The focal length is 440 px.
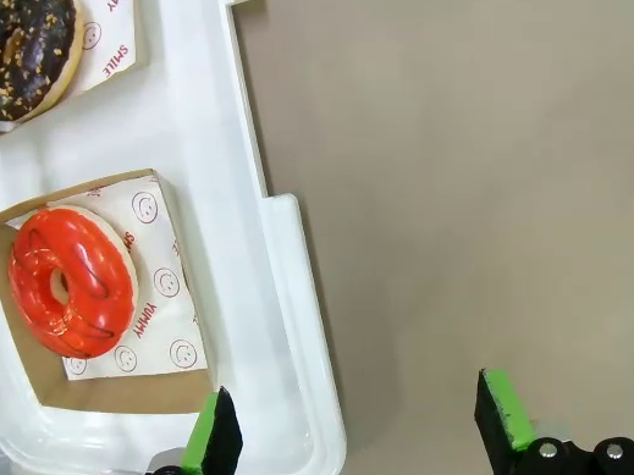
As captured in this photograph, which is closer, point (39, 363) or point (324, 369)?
point (324, 369)

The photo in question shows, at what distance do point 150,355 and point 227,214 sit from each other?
0.345 feet

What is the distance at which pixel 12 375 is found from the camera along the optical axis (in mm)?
282

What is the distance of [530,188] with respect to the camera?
0.21 metres

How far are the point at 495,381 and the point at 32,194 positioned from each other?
280 mm

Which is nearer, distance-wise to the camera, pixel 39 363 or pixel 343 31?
pixel 343 31

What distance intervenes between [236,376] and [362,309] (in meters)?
0.09

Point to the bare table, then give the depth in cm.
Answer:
[477,182], 21.6 cm

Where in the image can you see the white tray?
[281,318]

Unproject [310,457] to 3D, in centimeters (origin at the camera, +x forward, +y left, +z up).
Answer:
(23.5, 0.4, -12.7)

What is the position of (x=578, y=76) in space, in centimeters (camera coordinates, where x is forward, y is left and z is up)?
(19.7, -13.9, 8.8)

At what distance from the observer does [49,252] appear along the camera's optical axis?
214 millimetres

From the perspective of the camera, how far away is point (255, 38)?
216 mm

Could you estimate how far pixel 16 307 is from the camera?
23.6cm

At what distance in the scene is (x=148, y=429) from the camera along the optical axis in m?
0.26

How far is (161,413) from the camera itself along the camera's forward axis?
22.7cm

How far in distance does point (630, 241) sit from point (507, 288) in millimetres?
82

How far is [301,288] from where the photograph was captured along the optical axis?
212 mm

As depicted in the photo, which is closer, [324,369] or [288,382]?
[324,369]
